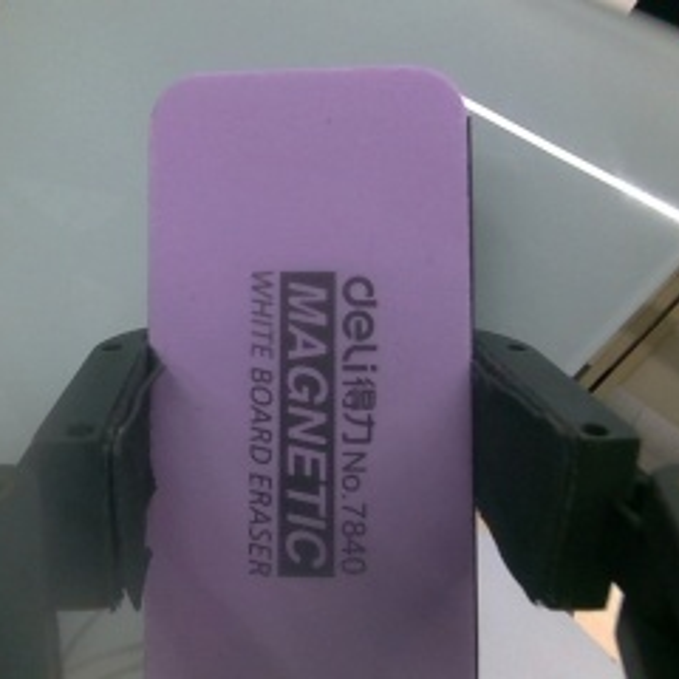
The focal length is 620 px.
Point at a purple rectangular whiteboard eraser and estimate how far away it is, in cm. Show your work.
Position in the image: (312, 578)
Opposite edges: (162, 373), (468, 373)
Apparent size = 468 - 162 = 306 px
Real size ≈ 4.2 cm
Distance from the camera = focal length · real size / apparent size = 620 · 4.2 / 306 = 8.5 cm
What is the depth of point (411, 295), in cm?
8.3
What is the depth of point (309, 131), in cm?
8.6
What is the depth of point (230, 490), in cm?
8.5
